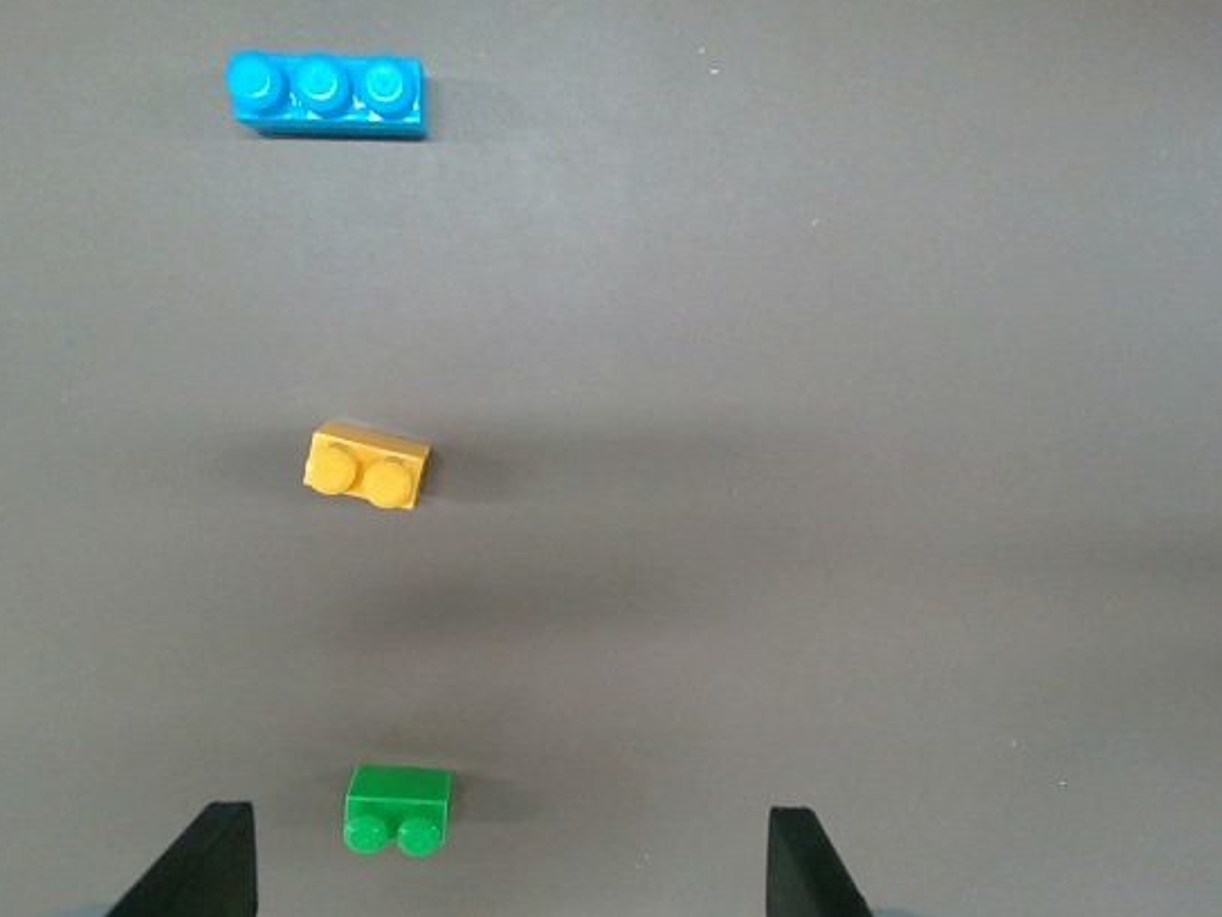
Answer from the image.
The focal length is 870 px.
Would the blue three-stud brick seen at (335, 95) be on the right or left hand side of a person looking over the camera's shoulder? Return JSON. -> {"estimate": "left"}
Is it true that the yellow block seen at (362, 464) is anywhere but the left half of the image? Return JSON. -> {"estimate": "no"}
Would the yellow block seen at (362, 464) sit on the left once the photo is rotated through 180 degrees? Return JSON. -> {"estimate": "no"}
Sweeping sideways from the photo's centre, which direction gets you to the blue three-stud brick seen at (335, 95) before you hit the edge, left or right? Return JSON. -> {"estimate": "left"}
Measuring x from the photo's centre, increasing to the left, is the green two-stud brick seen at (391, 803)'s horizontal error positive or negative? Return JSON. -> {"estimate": "positive"}
